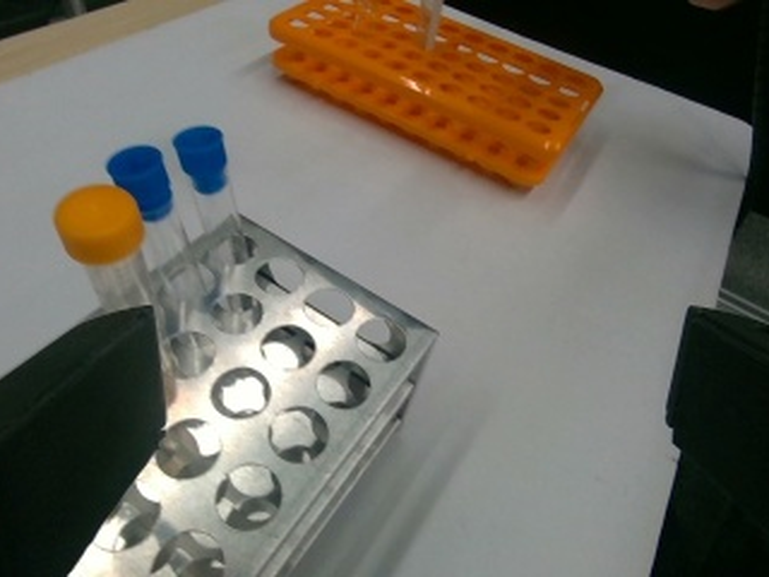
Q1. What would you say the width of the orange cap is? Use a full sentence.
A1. Side to side, the width of the orange cap is about 1.9 centimeters.

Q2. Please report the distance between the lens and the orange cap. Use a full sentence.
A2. The estimated depth of the orange cap from the camera is 13.6 centimeters.

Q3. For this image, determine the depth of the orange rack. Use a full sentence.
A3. By my estimate, the orange rack is 36.6 centimeters from the camera.

